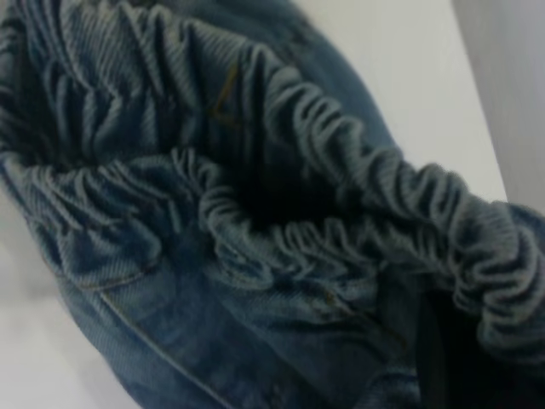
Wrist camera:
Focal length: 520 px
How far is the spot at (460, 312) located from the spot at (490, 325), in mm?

11 mm

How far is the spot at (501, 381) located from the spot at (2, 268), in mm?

119 mm

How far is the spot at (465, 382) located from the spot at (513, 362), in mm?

15 mm

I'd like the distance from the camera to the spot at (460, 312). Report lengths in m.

0.11 m

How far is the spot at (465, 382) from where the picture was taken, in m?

0.09 m

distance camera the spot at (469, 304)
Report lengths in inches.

4 in

